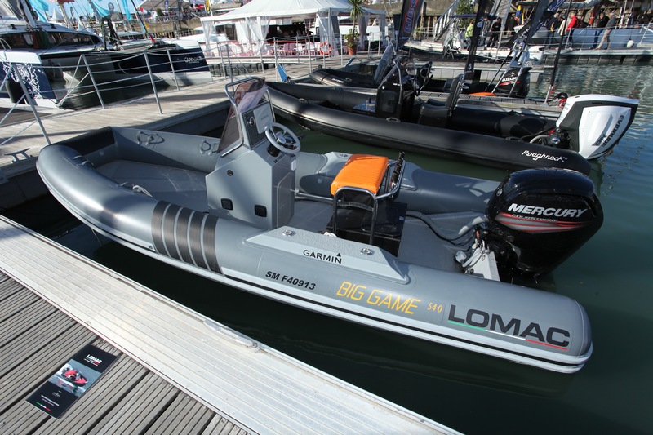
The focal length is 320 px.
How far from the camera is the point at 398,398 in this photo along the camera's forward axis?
2.11 metres

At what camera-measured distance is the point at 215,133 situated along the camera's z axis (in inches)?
284

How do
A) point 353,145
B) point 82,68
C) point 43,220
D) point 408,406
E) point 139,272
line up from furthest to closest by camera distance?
point 82,68 → point 353,145 → point 43,220 → point 139,272 → point 408,406

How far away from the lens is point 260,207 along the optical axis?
2752mm

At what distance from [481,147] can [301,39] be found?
50.3 feet

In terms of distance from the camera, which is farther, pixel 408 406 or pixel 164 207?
pixel 164 207

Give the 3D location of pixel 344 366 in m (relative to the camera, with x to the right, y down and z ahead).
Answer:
(0.13, 1.07, 2.32)

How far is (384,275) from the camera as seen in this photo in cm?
216

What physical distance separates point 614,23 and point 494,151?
23.9m

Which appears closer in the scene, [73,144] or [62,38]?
[73,144]

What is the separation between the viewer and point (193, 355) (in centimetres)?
190

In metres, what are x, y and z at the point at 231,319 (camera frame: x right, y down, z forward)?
(-0.79, 0.85, 2.68)

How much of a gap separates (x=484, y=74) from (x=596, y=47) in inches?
392

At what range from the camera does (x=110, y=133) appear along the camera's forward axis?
412cm

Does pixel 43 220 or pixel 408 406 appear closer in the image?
pixel 408 406

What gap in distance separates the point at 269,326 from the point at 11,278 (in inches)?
81.5

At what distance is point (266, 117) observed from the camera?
2.85 meters

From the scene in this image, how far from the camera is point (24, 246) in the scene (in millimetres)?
2809

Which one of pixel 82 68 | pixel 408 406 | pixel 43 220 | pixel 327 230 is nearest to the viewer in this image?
pixel 408 406

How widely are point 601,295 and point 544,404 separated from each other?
129cm

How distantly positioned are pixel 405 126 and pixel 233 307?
399 cm

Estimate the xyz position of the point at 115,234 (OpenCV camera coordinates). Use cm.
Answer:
(-187, 15, 286)

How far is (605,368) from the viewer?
2191 millimetres
